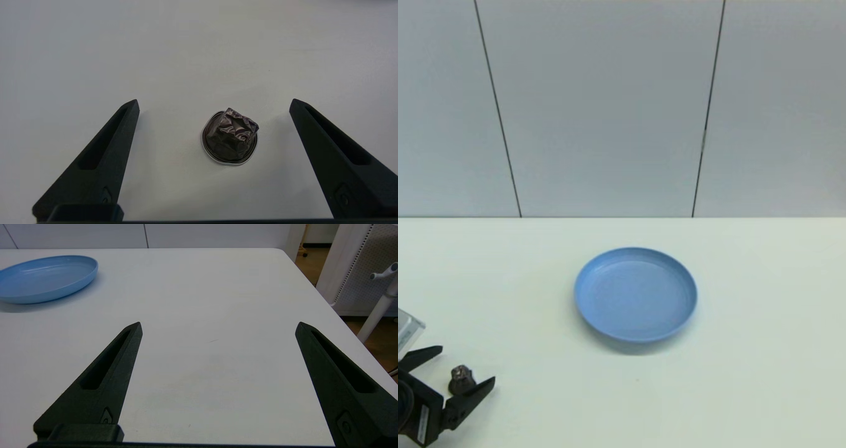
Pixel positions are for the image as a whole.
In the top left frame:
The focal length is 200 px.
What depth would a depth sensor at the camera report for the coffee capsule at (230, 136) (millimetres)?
106

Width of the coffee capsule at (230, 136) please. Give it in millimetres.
34

